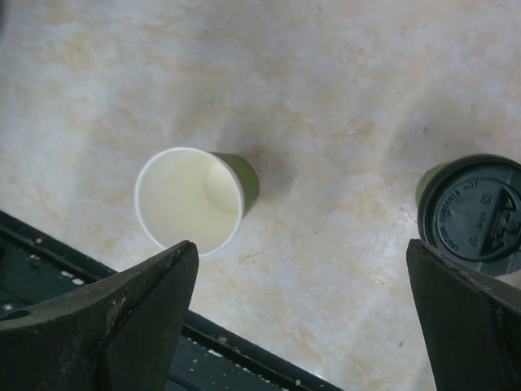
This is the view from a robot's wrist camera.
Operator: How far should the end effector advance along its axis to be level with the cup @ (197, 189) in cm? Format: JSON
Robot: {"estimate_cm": 17.2}
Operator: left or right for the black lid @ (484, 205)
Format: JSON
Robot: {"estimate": "right"}
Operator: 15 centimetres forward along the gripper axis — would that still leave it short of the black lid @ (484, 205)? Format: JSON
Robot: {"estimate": false}
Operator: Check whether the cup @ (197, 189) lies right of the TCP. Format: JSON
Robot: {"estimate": false}
